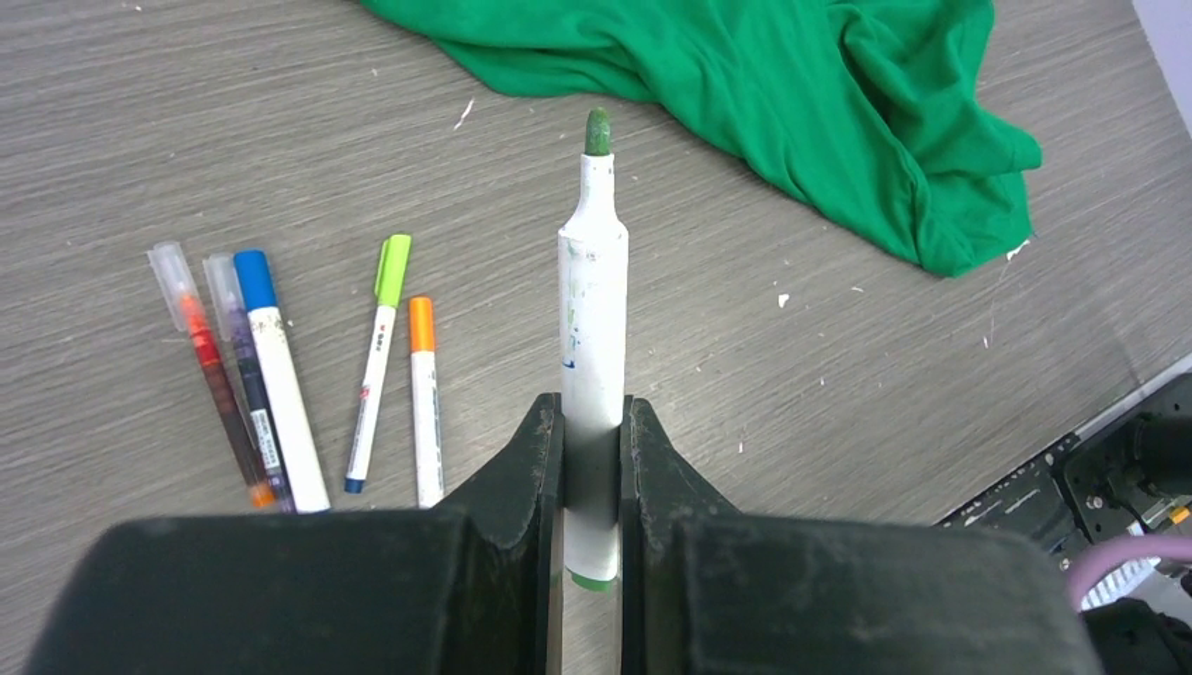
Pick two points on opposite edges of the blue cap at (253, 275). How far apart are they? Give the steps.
True span ≈ 3.0 cm
Edge pixels: (247, 251), (261, 307)
Span in the image = √((261 - 247)² + (307 - 251)²) = 58 px
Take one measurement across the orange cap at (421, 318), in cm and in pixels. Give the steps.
True span ≈ 2.9 cm
Edge pixels: (421, 297), (423, 350)
Span in the image = √((423 - 421)² + (350 - 297)²) = 53 px
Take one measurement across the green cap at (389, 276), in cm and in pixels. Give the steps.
True span ≈ 3.9 cm
Edge pixels: (384, 304), (398, 235)
Span in the image = √((398 - 384)² + (304 - 235)²) = 70 px
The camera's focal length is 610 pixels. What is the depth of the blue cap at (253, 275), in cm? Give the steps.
Depth = focal length × true span / span in the image = 610 × 3.0 / 58 = 31.6 cm
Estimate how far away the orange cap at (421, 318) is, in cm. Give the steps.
Depth = focal length × true span / span in the image = 610 × 2.9 / 53 = 33.4 cm
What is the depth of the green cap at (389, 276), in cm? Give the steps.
Depth = focal length × true span / span in the image = 610 × 3.9 / 70 = 34.0 cm
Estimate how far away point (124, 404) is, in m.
0.293
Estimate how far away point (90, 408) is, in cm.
28.9
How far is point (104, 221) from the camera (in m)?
0.302
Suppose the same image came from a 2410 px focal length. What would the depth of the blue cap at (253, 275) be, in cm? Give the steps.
Depth = focal length × true span / span in the image = 2410 × 3.0 / 58 = 124.7 cm
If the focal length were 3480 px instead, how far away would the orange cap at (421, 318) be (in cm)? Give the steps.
Depth = focal length × true span / span in the image = 3480 × 2.9 / 53 = 190.4 cm
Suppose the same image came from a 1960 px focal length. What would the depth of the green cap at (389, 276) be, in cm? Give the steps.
Depth = focal length × true span / span in the image = 1960 × 3.9 / 70 = 109.2 cm
